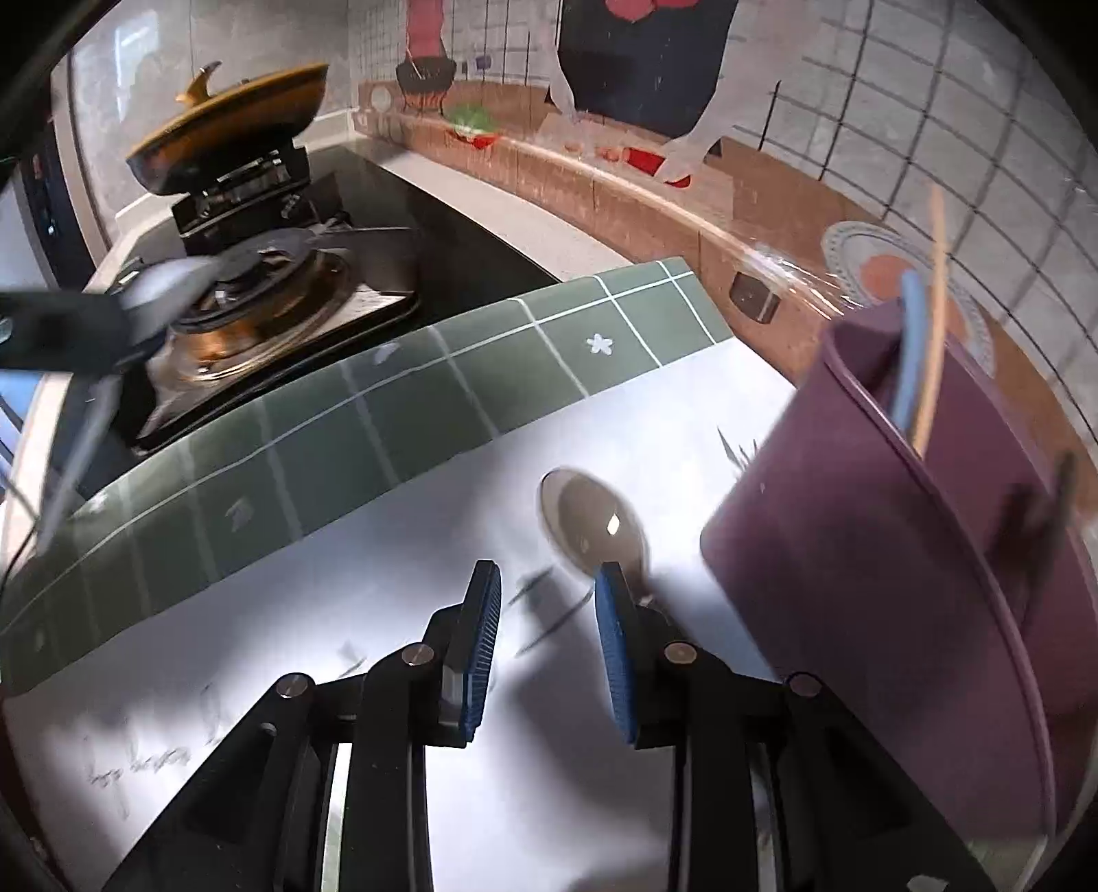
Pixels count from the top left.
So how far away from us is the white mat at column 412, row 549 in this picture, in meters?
0.154 m

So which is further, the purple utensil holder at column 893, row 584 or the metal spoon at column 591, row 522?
The metal spoon

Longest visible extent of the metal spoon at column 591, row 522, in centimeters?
5.6 cm

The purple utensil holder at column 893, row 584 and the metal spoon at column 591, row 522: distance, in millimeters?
113 mm

